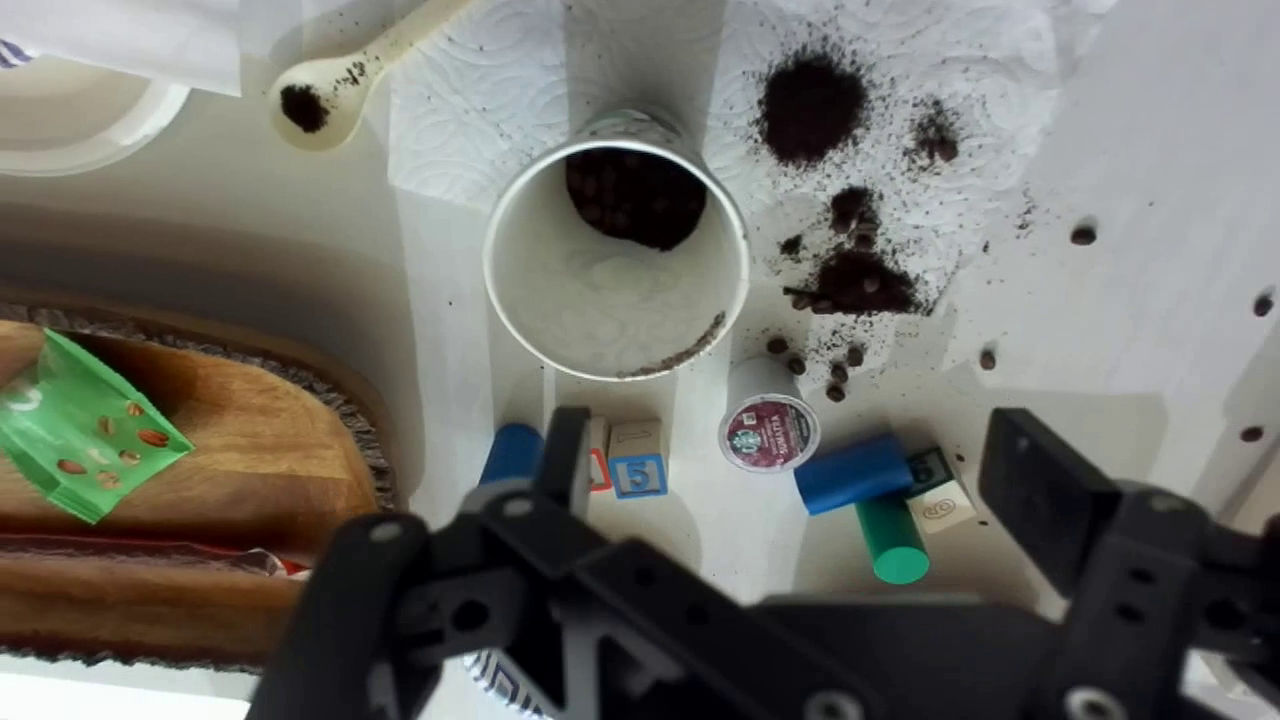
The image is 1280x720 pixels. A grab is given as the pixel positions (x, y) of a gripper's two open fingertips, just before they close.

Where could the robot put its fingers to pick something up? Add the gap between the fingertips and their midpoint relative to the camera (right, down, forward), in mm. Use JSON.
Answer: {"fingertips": [[695, 409], [829, 389]], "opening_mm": 70, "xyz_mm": [62, 19, 385]}

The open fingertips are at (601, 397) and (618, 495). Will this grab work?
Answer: Yes

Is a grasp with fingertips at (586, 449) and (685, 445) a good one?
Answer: Yes

